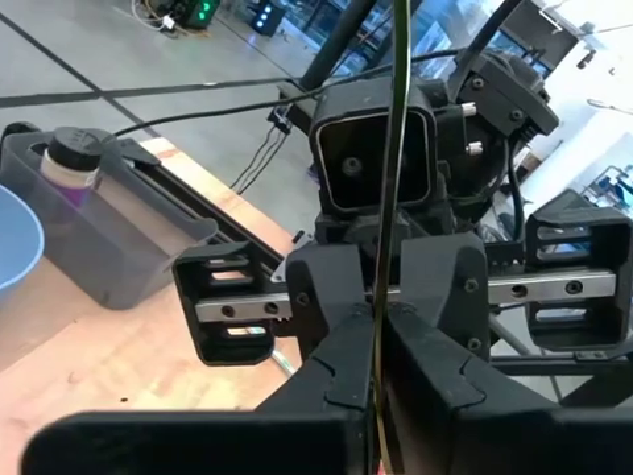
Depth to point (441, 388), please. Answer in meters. 0.063 meters
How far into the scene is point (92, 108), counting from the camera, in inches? 92.1 inches
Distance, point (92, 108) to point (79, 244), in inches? 89.3 inches
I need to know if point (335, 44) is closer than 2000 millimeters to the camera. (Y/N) Y
